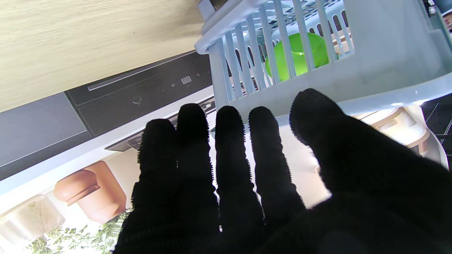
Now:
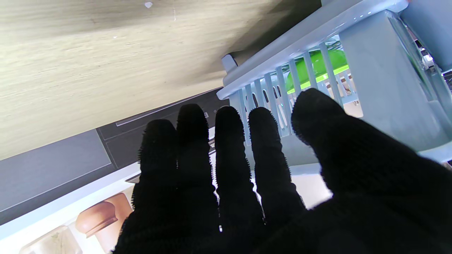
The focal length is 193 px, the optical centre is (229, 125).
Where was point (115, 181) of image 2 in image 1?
[94, 149]
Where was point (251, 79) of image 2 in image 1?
[231, 24]
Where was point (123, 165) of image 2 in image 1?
[101, 132]
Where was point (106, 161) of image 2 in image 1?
[81, 128]
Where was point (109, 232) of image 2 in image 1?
[92, 199]
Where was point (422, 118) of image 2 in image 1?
[420, 51]
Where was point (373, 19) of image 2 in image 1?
out of view
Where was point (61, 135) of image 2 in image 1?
[22, 99]
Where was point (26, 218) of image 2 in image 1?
out of view
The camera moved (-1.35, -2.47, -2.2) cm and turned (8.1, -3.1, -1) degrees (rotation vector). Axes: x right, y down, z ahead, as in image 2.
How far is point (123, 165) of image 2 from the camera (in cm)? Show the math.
In image 1: (101, 132)
Lens distortion: small
With the camera's turn undone = (101, 132) rotated by (-8.1, 3.1, 1) degrees = (114, 157)
Disparity in x = 114 - 123 = -9 px, too small to triangulate
Depth by eye ≈ 48.6 cm
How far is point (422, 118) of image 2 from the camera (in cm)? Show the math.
In image 1: (420, 51)
Lens distortion: too large to triangulate
Depth by eye ≈ 15.0 cm
